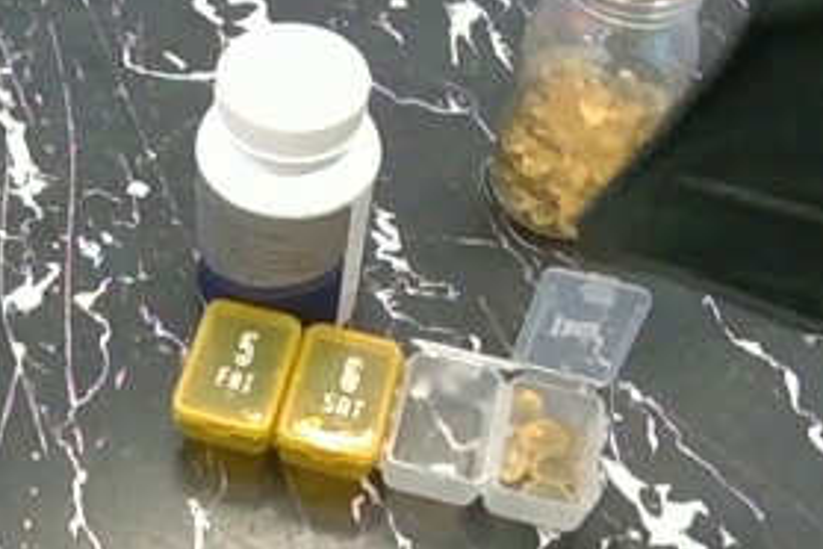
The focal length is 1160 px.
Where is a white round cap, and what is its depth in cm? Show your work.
Position in the image: (293, 81)
Endpoints: (216, 92), (370, 92)
Size in the image = 370 − 216 = 154 px
Actual size ≈ 3.8 cm
Depth = focal length × actual size ÷ size in the image = 1160 × 3.8 ÷ 154 = 28.6 cm
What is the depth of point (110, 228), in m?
0.377
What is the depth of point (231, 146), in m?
0.298
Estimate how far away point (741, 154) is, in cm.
23.1
